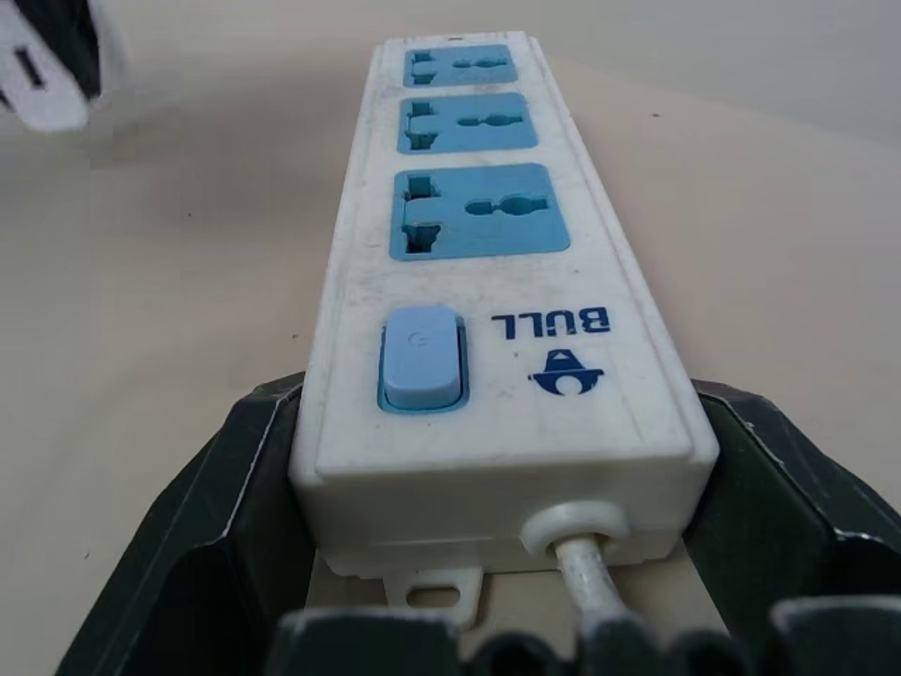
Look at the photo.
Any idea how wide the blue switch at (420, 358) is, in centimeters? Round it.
roughly 1 cm
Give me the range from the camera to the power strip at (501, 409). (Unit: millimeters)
roughly 73 mm
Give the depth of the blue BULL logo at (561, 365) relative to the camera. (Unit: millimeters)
roughly 78 mm
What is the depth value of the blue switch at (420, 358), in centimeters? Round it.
roughly 8 cm
